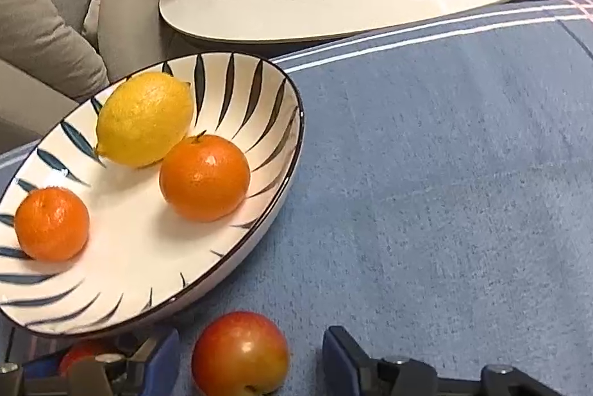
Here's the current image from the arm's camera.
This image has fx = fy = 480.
If you listed the objects in the order a Hebrew reader scans a line, which comes first, the red fruit at pixel (x=240, y=357) or the yellow lemon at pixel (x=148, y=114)? the red fruit
Would pulling the red fruit at pixel (x=240, y=357) toward the yellow lemon mean dragging it to the right in the image? no
Were both items moved onto the same ray from the camera without changing their distances, which would be the occluder, the red fruit at pixel (x=240, y=357) or the yellow lemon? the red fruit
Sorting items by how far they are from the camera, closest first, does the red fruit at pixel (x=240, y=357) come after the yellow lemon? no
